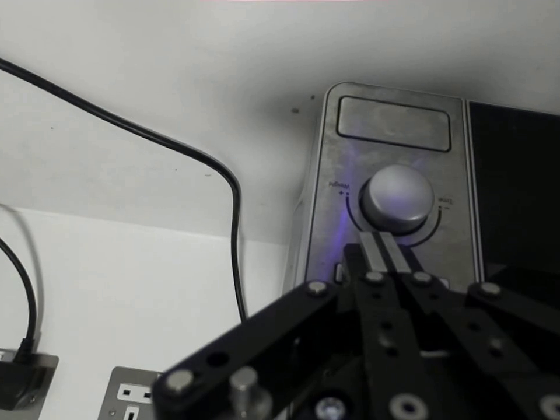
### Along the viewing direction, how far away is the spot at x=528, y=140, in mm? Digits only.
206

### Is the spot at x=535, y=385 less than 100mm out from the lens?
yes

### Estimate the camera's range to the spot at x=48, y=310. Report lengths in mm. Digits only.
461

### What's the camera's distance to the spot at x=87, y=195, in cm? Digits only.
44.3

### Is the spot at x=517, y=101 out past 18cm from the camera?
yes

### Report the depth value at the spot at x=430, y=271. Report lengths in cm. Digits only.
17.2

